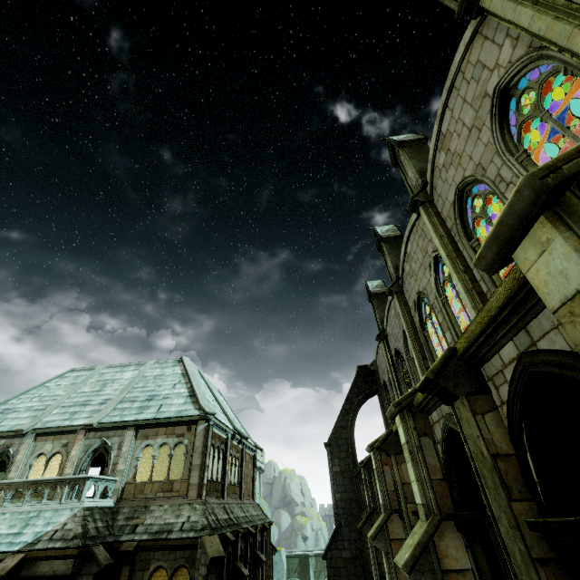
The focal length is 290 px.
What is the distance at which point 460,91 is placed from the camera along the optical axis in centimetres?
880

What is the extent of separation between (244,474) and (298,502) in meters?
61.4

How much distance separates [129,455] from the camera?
1650 cm

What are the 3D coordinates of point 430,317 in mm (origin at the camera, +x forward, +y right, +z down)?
(13453, 6495, 1282)

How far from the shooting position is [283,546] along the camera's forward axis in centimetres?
6556

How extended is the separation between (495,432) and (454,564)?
3397 mm

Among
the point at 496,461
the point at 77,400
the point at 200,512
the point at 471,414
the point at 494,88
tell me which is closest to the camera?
the point at 496,461

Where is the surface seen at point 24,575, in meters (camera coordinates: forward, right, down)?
(11.30, -10.37, 11.11)

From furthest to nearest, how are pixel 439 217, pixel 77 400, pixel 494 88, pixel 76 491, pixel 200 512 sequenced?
pixel 77 400 > pixel 76 491 > pixel 200 512 > pixel 439 217 > pixel 494 88

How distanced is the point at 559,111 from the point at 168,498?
2763 centimetres

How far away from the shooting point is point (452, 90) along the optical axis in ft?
30.2

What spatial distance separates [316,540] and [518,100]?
85.5 m

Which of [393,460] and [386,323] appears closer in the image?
[393,460]

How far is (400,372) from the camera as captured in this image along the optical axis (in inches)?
748

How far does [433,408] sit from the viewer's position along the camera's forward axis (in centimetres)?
627

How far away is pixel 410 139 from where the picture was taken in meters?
13.3

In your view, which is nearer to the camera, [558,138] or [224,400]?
[558,138]

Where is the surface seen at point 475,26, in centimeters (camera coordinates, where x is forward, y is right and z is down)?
(764, 489, -694)

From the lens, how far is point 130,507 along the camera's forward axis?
14883 millimetres

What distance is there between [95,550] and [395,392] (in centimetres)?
1682

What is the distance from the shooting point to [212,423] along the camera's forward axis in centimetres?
1759

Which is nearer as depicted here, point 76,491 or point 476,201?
point 476,201

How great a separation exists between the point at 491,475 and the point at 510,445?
0.48 metres
